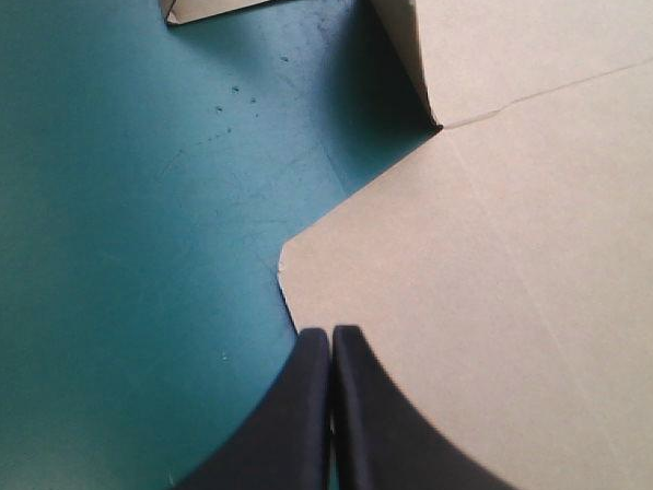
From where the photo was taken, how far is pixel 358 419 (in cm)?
8.1

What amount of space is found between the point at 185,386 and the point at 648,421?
0.618ft

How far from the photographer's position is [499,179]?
25.7cm

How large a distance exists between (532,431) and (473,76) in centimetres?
17.0

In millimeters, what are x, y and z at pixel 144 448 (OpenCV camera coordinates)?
(-69, 78, 211)

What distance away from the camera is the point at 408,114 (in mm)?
265

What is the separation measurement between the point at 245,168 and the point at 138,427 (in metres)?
0.117

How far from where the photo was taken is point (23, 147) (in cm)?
24.7

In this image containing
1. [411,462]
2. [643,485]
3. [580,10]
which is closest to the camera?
[411,462]

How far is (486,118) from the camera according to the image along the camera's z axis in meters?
0.267

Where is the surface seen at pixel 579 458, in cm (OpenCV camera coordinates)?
(10.0, 8.5, 22.0)

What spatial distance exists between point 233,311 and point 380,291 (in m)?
0.063

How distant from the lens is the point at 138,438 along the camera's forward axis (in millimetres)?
212

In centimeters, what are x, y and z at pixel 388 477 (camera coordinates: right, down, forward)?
(0.7, 2.8, 6.6)

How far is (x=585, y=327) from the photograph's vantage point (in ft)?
0.778

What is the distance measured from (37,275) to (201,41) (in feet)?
0.445

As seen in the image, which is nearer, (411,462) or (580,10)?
(411,462)

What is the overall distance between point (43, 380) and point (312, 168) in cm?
14.2

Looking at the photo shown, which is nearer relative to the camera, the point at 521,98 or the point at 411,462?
the point at 411,462

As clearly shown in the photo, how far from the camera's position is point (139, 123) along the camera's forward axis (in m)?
0.254

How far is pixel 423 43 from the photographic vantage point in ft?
0.921

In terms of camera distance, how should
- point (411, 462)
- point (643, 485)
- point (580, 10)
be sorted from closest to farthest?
point (411, 462), point (643, 485), point (580, 10)

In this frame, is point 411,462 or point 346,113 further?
point 346,113
